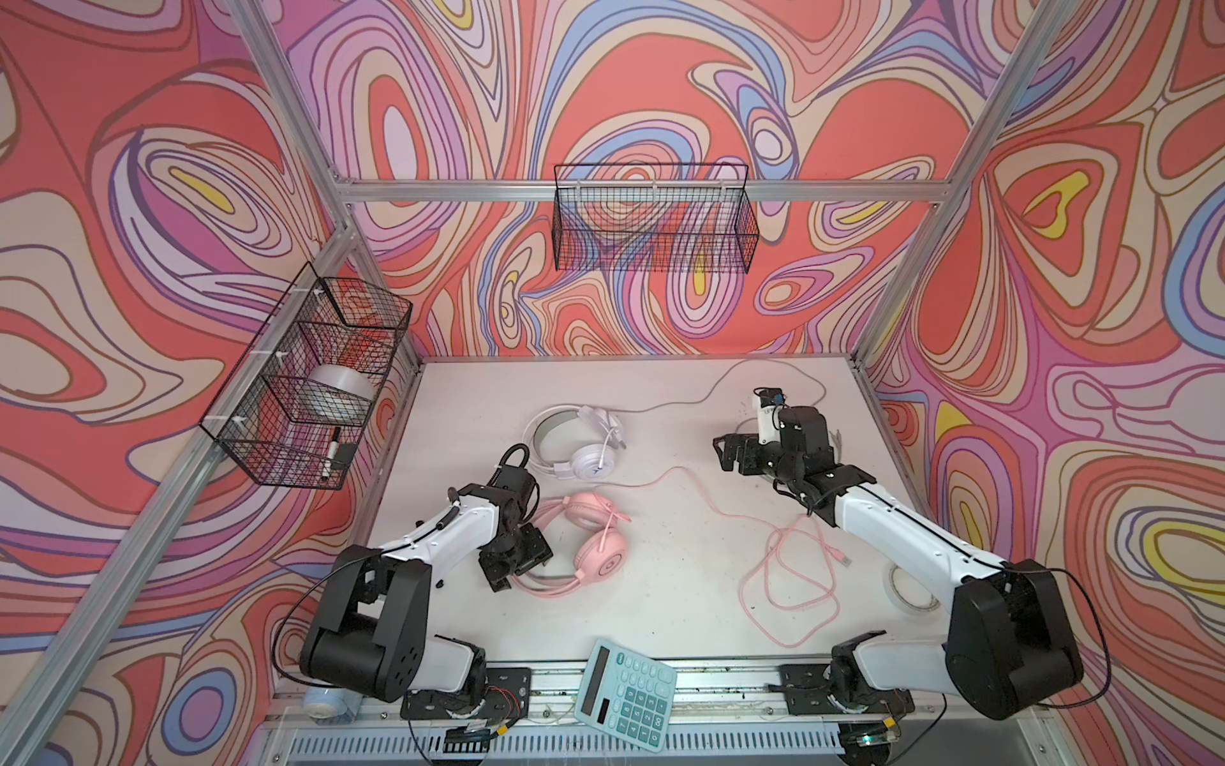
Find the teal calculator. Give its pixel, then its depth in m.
(623, 691), 0.727 m
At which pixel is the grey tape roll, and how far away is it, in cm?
(347, 395), 71.5 cm
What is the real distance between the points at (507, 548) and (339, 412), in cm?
34.6
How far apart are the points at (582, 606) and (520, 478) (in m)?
0.274
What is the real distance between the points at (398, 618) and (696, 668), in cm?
54.1
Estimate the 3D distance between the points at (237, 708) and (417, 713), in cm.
24.6
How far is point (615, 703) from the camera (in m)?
0.714
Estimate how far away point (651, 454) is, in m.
1.050
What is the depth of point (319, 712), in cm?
66.6
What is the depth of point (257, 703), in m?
0.704
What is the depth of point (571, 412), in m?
1.077
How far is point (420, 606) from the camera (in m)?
0.451
